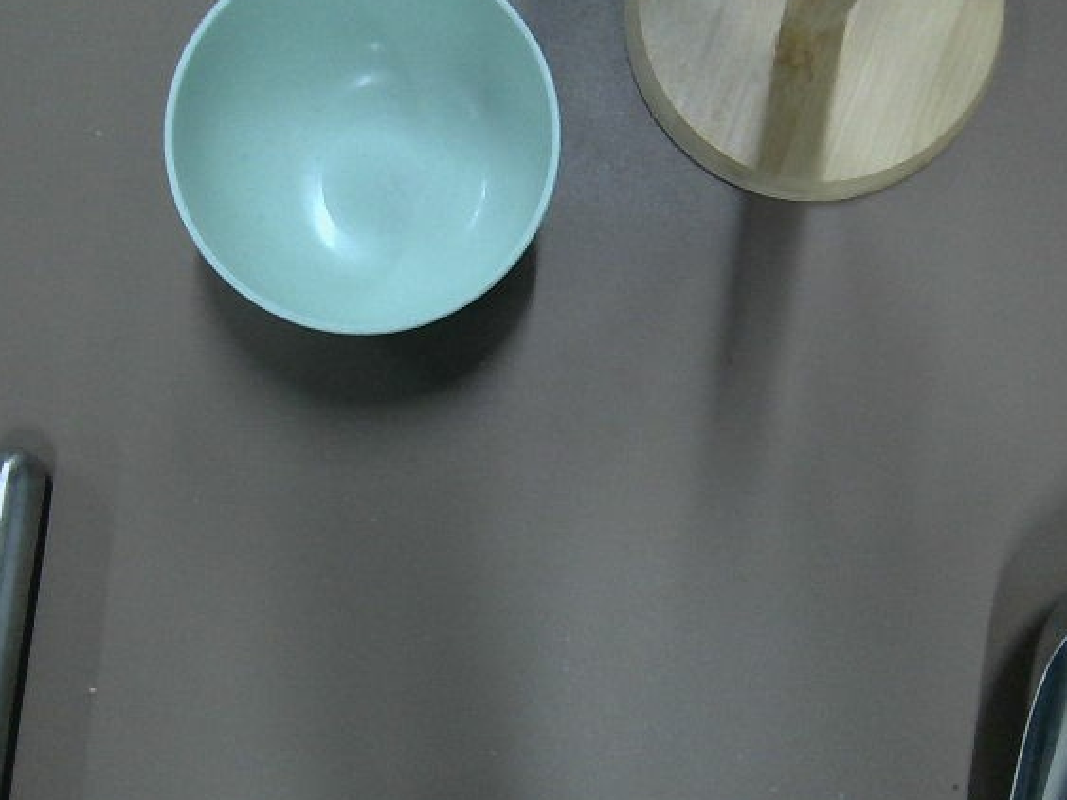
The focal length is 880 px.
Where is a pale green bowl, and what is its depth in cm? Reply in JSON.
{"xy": [362, 122], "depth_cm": 34.2}
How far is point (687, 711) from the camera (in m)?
0.35
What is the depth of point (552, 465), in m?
0.35
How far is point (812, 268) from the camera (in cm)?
35.0
